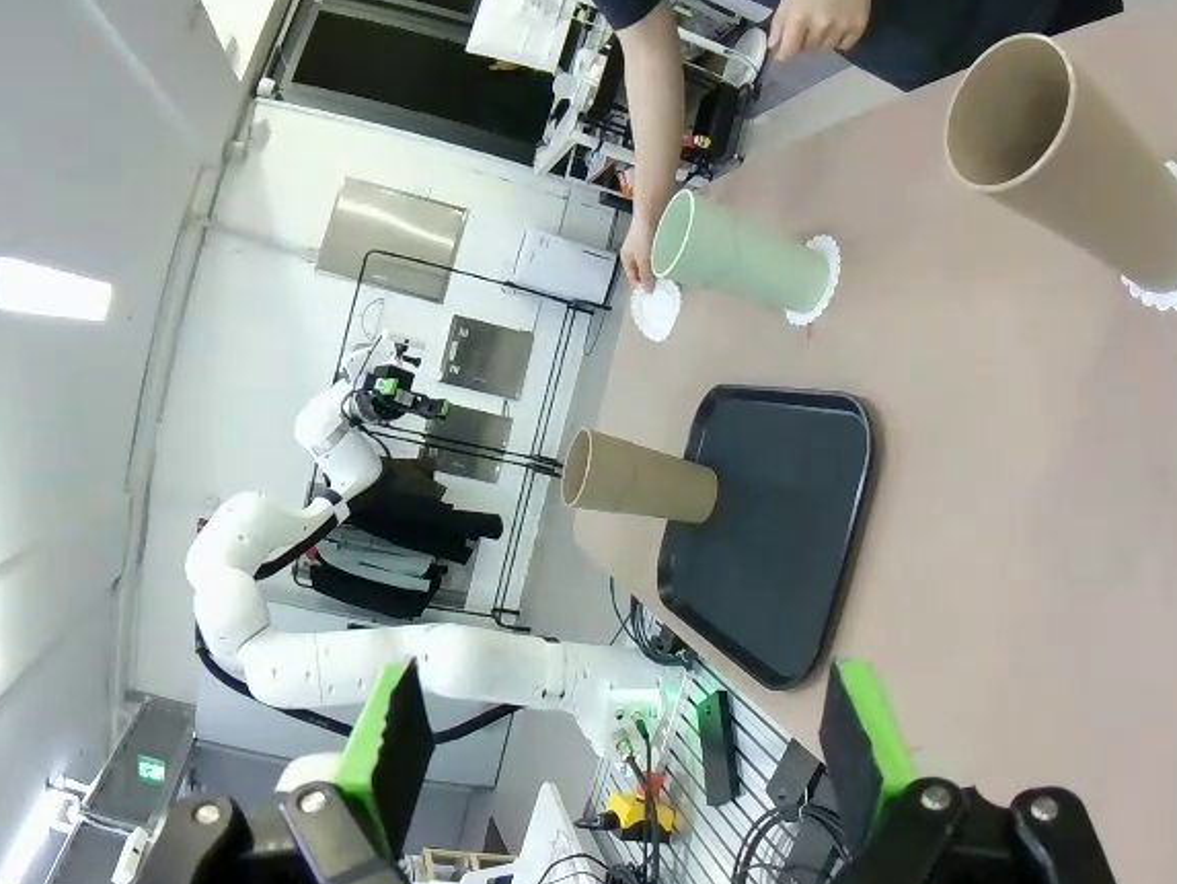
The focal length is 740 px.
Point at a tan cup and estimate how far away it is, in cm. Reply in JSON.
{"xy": [1062, 169], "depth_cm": 25.1}
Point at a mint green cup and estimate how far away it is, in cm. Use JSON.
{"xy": [711, 247], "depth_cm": 64.1}
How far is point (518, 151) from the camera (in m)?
4.49
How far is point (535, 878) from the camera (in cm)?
124.2
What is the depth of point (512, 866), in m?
1.36
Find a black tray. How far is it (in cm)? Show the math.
Position in the image: (752, 576)
Edge pixels: (731, 659), (795, 391)
Size in the image = sqrt((795 - 731)^2 + (659 - 391)^2) = 276 px
Physical size: about 26.5 cm
Depth = focal length * physical size / size in the image = 740 * 26.5 / 276 = 71.1 cm
